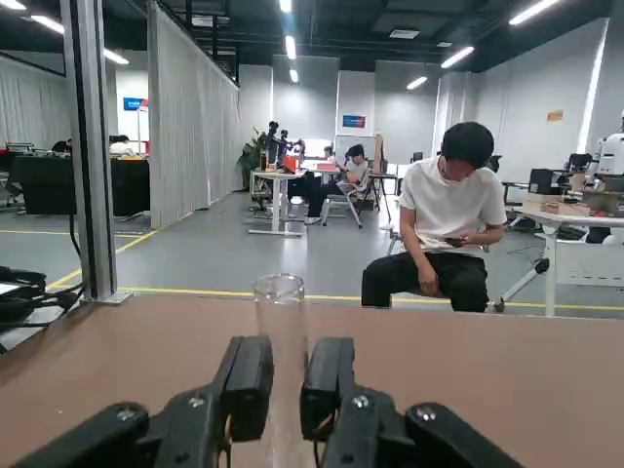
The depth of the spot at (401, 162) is 6.7 m.
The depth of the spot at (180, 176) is 5.1 m.
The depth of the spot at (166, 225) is 4.7 m.
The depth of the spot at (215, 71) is 6.0 m.
